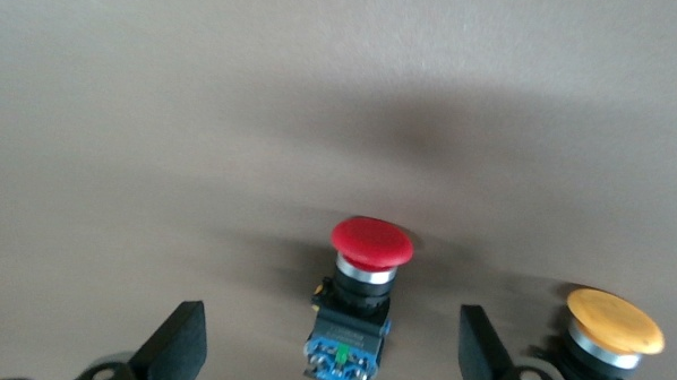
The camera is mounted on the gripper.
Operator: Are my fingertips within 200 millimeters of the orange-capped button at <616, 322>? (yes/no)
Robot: Yes.
